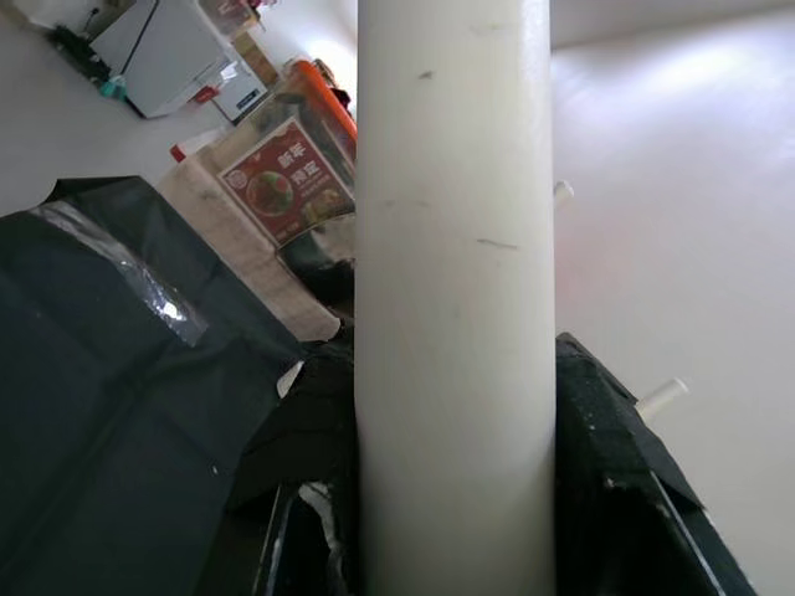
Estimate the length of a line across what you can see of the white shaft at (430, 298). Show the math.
True size ≈ 2.6 cm
Endpoints: (357, 298), (552, 298)
Size in the image = 552 − 357 = 195 px
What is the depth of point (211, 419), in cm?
42.9
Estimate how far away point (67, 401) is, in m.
0.309
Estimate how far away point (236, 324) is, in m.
0.583
